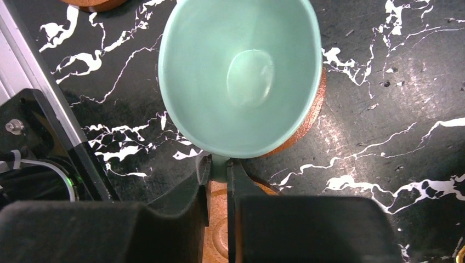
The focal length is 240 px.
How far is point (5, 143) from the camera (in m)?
0.238
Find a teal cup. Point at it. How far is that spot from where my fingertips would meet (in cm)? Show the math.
Where the fingertips would meet: pixel (220, 162), depth ~ 14.9 cm
Teal cup: pixel (239, 58), depth ~ 16.5 cm
Forward = object depth - fingertip depth = 16.5 - 14.9 = 1.6 cm
Right of the fingertips ~ 1.3 cm
Down from the fingertips ~ -7.0 cm
Straight-line distance = sqrt(forward**2 + right**2 + down**2) = sqrt(1.6**2 + 1.3**2 + (-7.0)**2) = 7.3 cm
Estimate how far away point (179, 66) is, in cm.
13.6
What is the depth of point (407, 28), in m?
0.168
